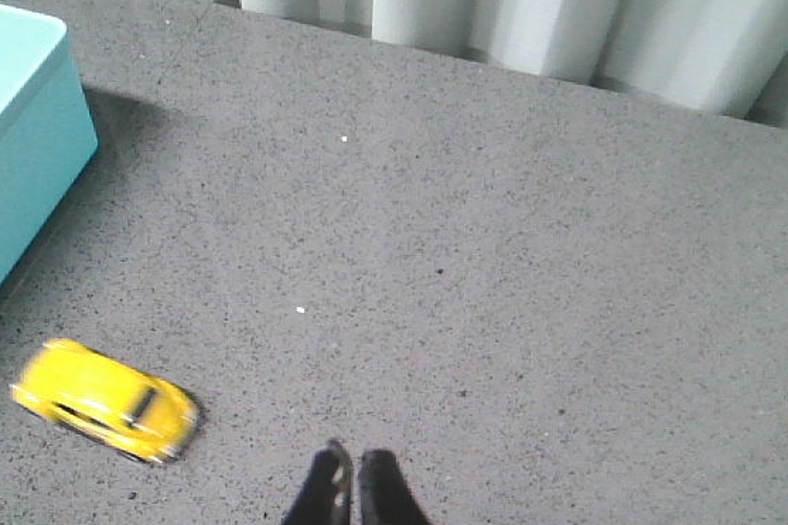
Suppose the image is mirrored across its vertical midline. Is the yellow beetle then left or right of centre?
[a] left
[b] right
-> b
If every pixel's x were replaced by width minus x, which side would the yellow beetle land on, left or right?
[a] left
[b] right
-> b
